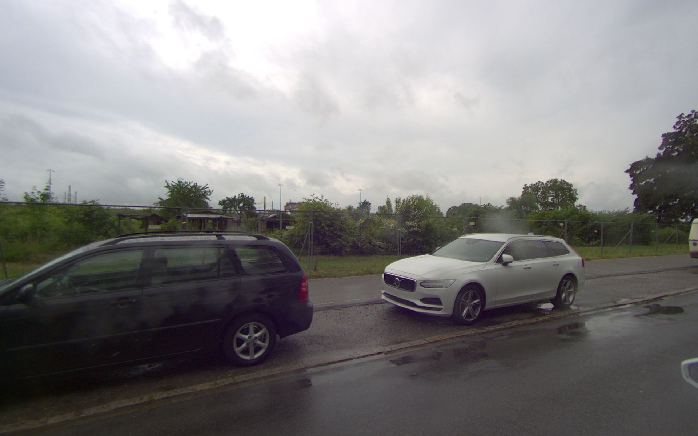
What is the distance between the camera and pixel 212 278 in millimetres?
5076

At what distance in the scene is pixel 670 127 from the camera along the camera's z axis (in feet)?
174

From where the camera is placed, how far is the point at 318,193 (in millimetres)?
20865

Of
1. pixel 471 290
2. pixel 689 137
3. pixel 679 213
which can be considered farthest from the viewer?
pixel 679 213

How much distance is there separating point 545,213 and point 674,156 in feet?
103

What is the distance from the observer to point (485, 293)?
6.27 meters

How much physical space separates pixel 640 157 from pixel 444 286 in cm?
6227

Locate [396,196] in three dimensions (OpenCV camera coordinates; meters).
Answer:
(2.96, -1.54, 23.82)

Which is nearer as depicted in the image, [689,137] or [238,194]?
[238,194]

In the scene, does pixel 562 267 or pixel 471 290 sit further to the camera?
pixel 562 267

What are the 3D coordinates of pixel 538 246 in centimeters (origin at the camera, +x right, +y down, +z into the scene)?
(374, 50, 715)

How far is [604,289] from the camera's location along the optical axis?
903 cm

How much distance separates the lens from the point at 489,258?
6.53m

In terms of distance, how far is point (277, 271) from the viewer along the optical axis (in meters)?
4.38

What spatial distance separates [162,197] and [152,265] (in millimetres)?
69343

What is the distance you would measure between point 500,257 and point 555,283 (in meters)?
1.81

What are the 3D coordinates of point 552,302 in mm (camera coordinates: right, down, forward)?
(4181, 1642, 7450)

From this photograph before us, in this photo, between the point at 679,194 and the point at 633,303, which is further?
the point at 679,194

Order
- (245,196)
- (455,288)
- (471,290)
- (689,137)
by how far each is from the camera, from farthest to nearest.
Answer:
(689,137), (245,196), (471,290), (455,288)

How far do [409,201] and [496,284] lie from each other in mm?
16369

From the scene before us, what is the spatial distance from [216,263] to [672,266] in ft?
57.7

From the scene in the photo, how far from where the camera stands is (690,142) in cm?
4716

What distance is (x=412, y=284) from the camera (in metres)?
6.09
